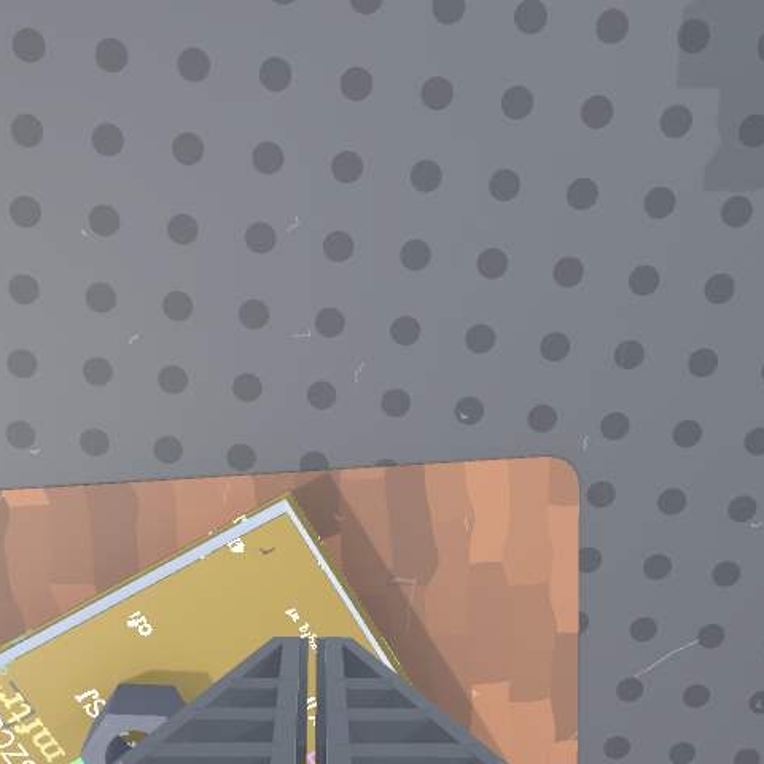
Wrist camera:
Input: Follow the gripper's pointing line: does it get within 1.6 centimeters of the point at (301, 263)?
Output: no
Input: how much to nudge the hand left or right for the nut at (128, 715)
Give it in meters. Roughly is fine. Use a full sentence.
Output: The left-right offset of the nut at (128, 715) with respect to the end effector is 0.05 meters left.
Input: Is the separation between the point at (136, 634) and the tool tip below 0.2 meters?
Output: yes
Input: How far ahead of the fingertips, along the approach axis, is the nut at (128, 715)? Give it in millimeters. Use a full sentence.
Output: Depth-wise, along the approach, the nut at (128, 715) lies in front of the fingers by 105 millimeters.
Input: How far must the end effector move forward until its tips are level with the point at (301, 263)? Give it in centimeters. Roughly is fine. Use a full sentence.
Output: Measured along the approach axis, the fingertips are short of the point at (301, 263) by 13 centimeters.
